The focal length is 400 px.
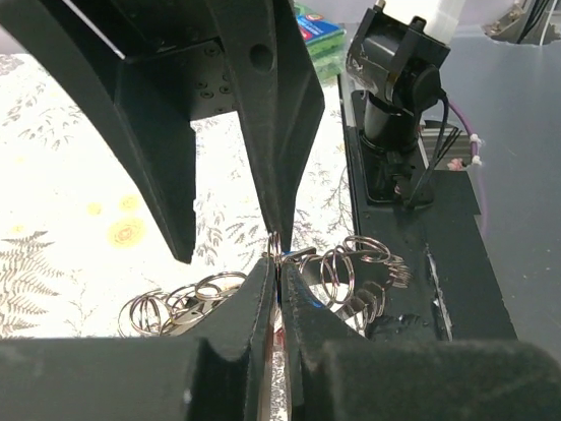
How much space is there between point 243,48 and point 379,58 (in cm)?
27.0

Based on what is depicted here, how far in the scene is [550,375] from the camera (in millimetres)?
31

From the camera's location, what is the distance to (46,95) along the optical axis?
0.580 metres

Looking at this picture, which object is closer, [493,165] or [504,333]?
[504,333]

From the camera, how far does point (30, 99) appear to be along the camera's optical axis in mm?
576

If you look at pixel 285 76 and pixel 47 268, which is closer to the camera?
pixel 285 76

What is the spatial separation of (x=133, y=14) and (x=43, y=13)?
0.028 metres

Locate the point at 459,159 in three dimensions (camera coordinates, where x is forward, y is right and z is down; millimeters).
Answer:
(457, 206, -59)

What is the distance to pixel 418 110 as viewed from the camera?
0.393m

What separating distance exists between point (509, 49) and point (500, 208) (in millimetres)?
335

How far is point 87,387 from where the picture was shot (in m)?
0.031

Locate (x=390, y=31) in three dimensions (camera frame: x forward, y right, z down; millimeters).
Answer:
(365, 100, -163)

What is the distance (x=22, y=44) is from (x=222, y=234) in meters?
0.278

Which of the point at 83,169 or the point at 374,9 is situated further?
the point at 83,169

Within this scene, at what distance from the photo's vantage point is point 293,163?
174 millimetres

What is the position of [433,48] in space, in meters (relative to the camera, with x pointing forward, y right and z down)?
(0.361, 0.138, -0.146)

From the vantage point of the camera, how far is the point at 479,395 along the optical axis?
0.030 metres

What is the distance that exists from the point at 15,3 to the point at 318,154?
36.8 cm

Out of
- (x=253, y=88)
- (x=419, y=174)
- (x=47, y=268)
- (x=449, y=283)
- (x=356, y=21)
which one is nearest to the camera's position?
(x=253, y=88)

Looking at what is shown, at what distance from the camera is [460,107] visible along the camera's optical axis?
52.3 centimetres

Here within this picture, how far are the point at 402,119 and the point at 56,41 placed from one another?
14.01 inches

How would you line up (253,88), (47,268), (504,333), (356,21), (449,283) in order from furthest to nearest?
(356,21)
(47,268)
(449,283)
(504,333)
(253,88)

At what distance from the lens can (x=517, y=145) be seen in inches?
18.58
